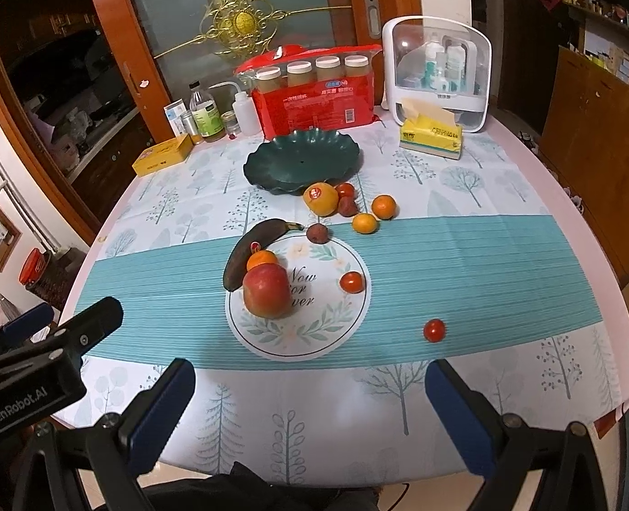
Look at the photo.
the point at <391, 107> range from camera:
603 mm
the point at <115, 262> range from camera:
490 mm
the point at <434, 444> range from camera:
225 mm
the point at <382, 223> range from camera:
432 mm
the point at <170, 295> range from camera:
407 mm
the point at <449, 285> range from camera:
346 mm
